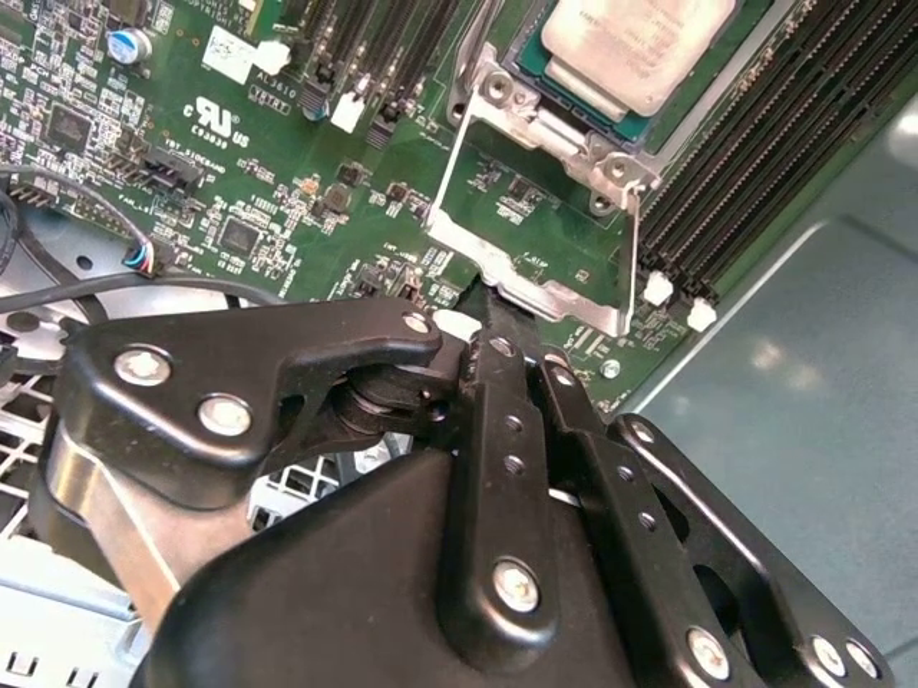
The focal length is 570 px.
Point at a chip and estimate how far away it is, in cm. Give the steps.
Location: (68, 129)
Edge pixels: (60, 147), (75, 111)
Apparent size = √((75 - 60)² + (147 - 111)²) = 39 px
Actual size ≈ 1.2 cm
Distance = focal length · actual size / apparent size = 570 · 1.2 / 39 = 17.5 cm
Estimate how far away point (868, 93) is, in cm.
17.4
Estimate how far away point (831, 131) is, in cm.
18.0
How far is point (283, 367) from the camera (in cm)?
8.3
